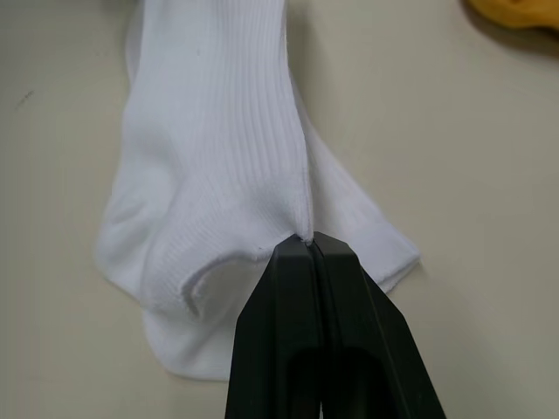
Less than 19 centimetres from the camera: is that where the white fabric at (262,175) is? True or false?

True

In this picture, how far from the camera is point (165,238)? Round it. Reply in plain English.

Point (165,238) lies at roughly 11 centimetres from the camera.

Estimate the true distance between point (327,68) and point (231,97). Round it. Reply in plain English.

The distance of point (327,68) from point (231,97) is about 6 centimetres.

Distance of point (334,261) from the lens? Round it. Reply in plain English.

Looking through the camera, point (334,261) is about 7 centimetres away.

Estimate the camera's range to point (161,396). Round it. Reply in plain English.

The distance between the camera and point (161,396) comes out to 11 centimetres.

Depth check: which is nearer the camera, point (327,68) or point (278,187)? Reply in plain English.

Of point (327,68) and point (278,187), the one in front from the camera's view is point (278,187).

